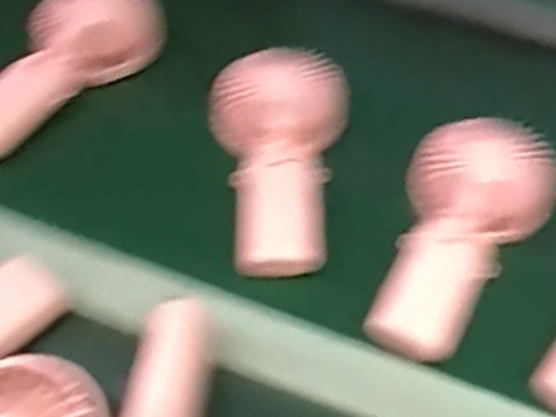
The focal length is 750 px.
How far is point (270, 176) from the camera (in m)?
0.520
